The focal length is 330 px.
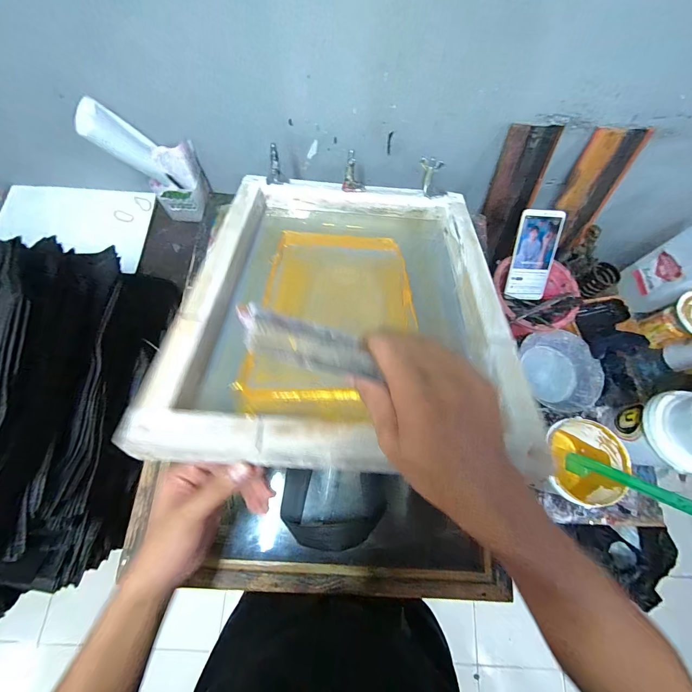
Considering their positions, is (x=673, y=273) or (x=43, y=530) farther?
(x=673, y=273)

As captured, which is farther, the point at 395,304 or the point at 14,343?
the point at 395,304

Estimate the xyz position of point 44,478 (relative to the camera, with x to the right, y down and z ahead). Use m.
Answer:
(-0.323, 0.142, 0.349)

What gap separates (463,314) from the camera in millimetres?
419

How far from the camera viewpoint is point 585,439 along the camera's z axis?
0.575 meters

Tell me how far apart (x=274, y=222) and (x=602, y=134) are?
1.840 feet

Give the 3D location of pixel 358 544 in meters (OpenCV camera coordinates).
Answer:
(0.017, 0.259, 0.426)

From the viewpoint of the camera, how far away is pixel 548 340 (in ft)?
2.180

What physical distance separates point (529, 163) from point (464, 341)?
40.7 centimetres

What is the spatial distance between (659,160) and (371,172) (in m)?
0.550

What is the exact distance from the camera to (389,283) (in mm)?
448

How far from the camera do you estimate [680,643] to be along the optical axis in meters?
1.221

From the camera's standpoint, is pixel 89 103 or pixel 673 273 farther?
pixel 673 273

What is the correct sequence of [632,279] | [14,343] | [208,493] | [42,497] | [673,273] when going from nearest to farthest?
1. [208,493]
2. [14,343]
3. [42,497]
4. [673,273]
5. [632,279]

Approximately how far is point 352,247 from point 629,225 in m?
0.682

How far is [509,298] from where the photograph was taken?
63.3 centimetres

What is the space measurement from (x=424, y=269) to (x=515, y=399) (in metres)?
0.234

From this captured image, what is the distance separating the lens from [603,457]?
541 millimetres

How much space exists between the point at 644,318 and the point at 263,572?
89.5cm

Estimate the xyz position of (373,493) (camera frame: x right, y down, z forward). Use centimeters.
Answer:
(3.8, 19.8, 43.8)

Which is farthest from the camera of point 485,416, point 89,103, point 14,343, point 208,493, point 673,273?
point 673,273

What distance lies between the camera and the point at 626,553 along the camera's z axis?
102.8cm

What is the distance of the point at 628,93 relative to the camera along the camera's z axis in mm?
494
